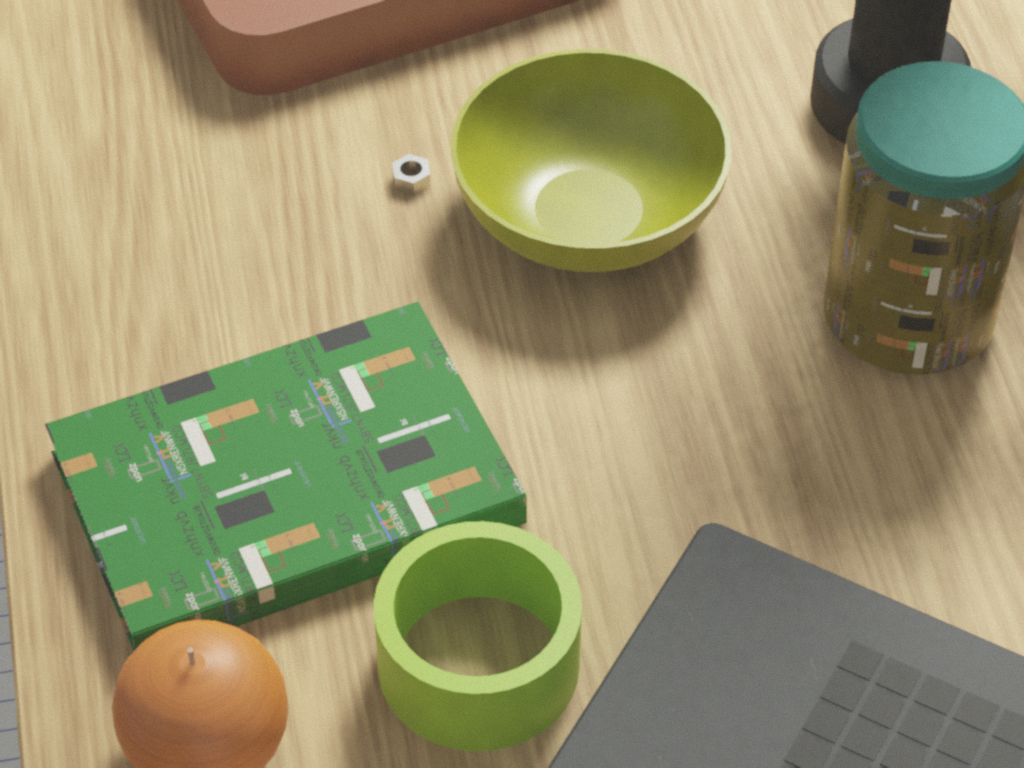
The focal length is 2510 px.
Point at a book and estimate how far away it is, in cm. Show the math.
Position in the image: (281, 474)
Endpoints: (88, 542), (480, 413)
Size in the image = sqrt((480 - 88)**2 + (542 - 413)**2) = 413 px
True size ~ 20.0 cm
Distance from the camera = focal length * true size / size in the image = 2510 * 20.0 / 413 = 121.5 cm
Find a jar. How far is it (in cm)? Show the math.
Position in the image: (926, 217)
Endpoints: (906, 373), (950, 62)
Size in the image = sqrt((950 - 906)**2 + (373 - 62)**2) = 314 px
True size ~ 15.9 cm
Distance from the camera = focal length * true size / size in the image = 2510 * 15.9 / 314 = 127.1 cm
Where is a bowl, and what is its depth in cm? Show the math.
Position in the image: (590, 158)
Endpoints: (452, 160), (730, 160)
Size in the image = 730 - 452 = 278 px
True size ~ 14.5 cm
Distance from the camera = focal length * true size / size in the image = 2510 * 14.5 / 278 = 130.9 cm
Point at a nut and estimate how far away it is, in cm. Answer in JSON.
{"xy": [411, 167], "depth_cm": 136.7}
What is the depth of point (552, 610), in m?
1.163
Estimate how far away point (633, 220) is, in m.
1.342
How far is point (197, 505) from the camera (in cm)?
119.8
